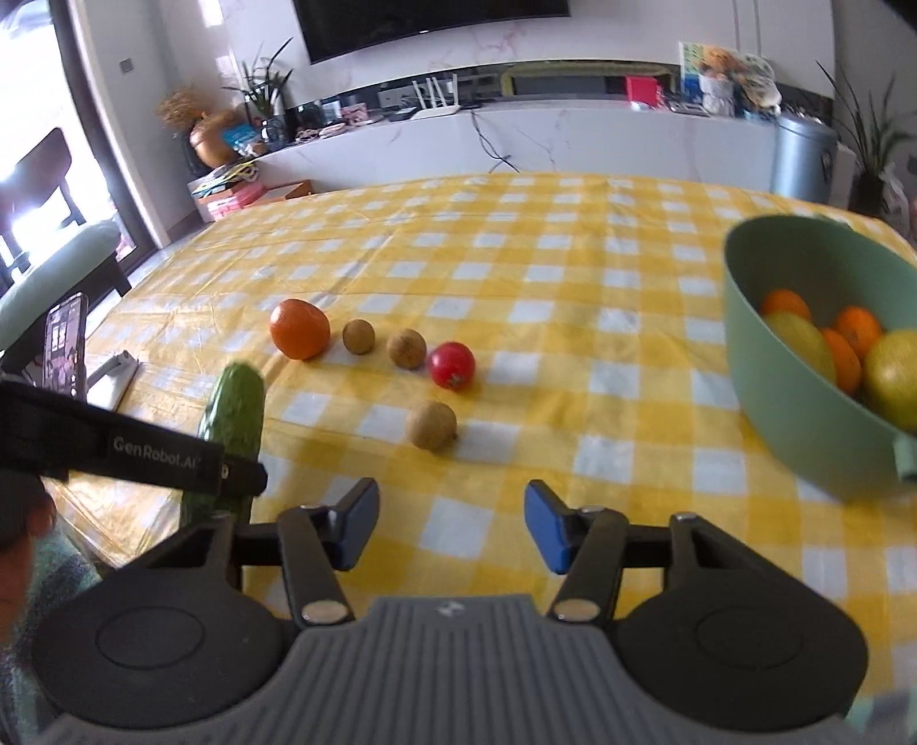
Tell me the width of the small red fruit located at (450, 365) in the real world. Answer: From the image, the width of the small red fruit located at (450, 365) is estimated at 0.028m.
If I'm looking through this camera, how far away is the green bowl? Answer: Along the camera's viewing axis, the green bowl is 0.129m out.
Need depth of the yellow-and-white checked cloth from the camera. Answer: The image puts the yellow-and-white checked cloth at a depth of 0.314m.
